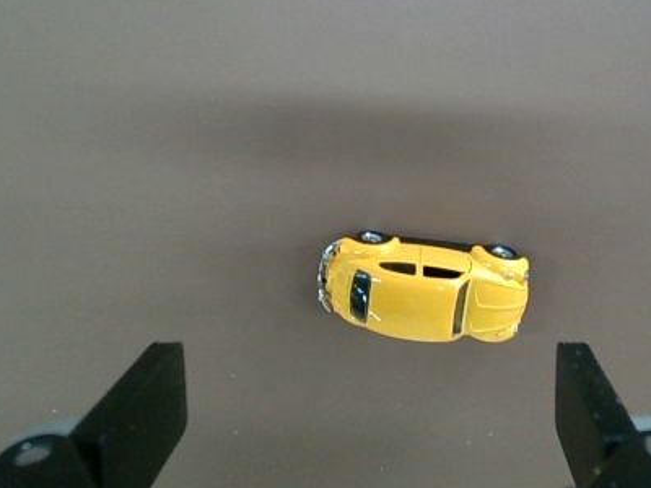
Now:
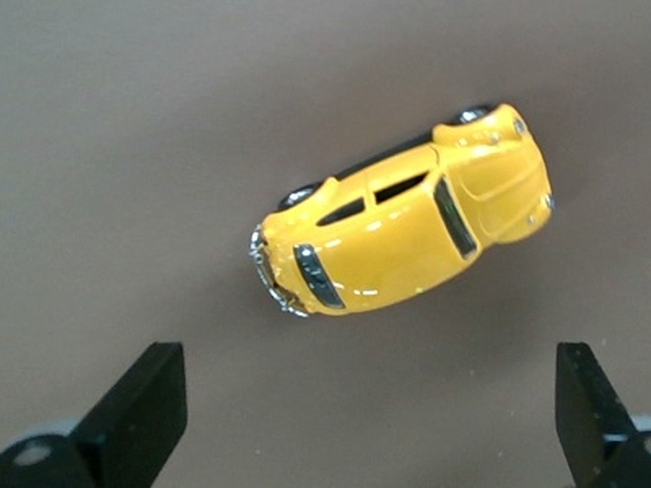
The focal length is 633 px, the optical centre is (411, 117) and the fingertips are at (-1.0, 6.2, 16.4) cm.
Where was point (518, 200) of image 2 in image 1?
[499, 319]
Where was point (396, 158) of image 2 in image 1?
[443, 250]
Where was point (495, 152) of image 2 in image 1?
[505, 284]
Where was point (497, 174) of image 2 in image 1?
[498, 297]
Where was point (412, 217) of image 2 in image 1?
[440, 295]
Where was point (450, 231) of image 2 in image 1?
[454, 315]
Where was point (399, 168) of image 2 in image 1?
[444, 258]
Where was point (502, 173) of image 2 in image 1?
[501, 298]
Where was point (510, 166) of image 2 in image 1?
[508, 297]
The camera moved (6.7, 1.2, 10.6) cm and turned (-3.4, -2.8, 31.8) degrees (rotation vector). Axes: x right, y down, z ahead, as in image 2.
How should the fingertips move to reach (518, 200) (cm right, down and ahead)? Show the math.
Same point in image 1: (499, 319)
Lens distortion: small
Without the rotation = (499, 319) rotated by (3.4, 2.8, -31.8) degrees = (611, 198)
Parallax in x = 611 - 518 = 93 px
Pixels from centre = 611 - 411 = 200 px
Depth = (focal length * move right - pixels from centre * move ahead) / parallax = (633 * 6.7 - 200 * 10.6) / 93 = (4241.1 - 2120) / 93 = 2121.1 / 93 = 22.8 cm
Right of the camera = (x - centre x) * depth / focal length = (518 - 411) * 22.8 / 633 = 3.9 cm
Down from the camera = (y - centre y) * depth / focal length = (200 - 117) * 22.8 / 633 = 3.0 cm
Offset = (right, down, depth) - fingertips = (3.9, 3.0, 22.8) - (-1.0, 6.2, 16.4) = (4.9, -3.2, 6.4) cm
Between the fingers? no
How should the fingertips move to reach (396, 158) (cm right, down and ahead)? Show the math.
Same point in image 1: (443, 250)
Lens distortion: small
Without the rotation = (443, 250) rotated by (3.4, 2.8, -31.8) degrees = (527, 169)
Parallax in x = 527 - 396 = 131 px
Pixels from centre = 527 - 411 = 116 px
Depth = (focal length * move right - pixels from centre * move ahead) / parallax = (633 * 6.7 - 116 * 10.6) / 131 = (4241.1 - 1229.6) / 131 = 3011.5 / 131 = 23.0 cm
Right of the camera = (x - centre x) * depth / focal length = (396 - 411) * 23.0 / 633 = -0.5 cm
Down from the camera = (y - centre y) * depth / focal length = (158 - 117) * 23.0 / 633 = 1.5 cm
Offset = (right, down, depth) - fingertips = (-0.5, 1.5, 23.0) - (-1.0, 6.2, 16.4) = (0.5, -4.7, 6.6) cm
Between the fingers? no
